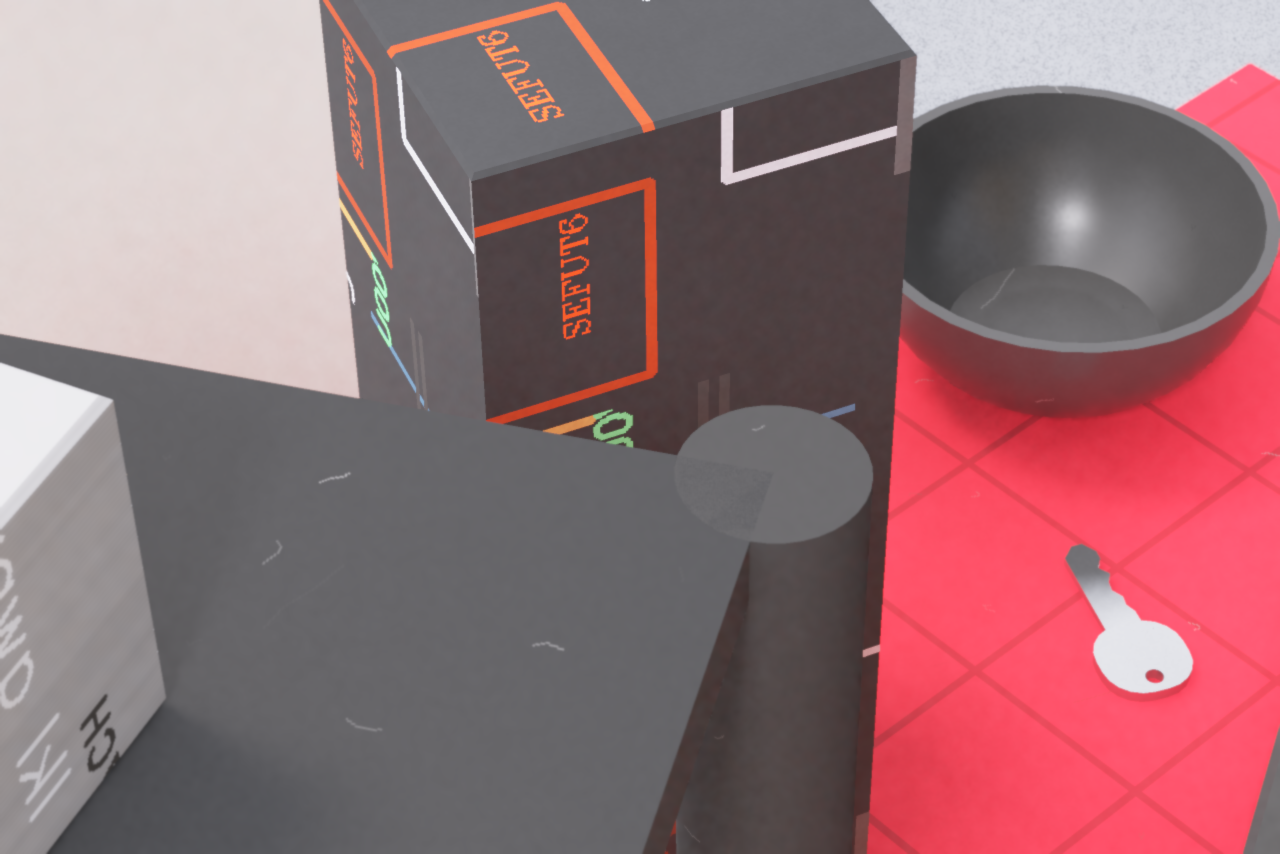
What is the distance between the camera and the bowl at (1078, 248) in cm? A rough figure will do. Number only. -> 72
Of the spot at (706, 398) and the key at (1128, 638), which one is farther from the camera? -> key at (1128, 638)
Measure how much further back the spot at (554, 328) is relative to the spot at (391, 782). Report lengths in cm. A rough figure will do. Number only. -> 20
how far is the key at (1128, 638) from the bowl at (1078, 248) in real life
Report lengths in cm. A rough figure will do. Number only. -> 12
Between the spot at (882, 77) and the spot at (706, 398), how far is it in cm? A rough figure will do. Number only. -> 6
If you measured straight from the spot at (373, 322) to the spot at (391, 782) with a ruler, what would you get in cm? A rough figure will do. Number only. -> 26
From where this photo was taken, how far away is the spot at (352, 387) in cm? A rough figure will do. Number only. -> 95
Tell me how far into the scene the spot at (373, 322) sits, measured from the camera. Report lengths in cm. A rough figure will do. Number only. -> 52
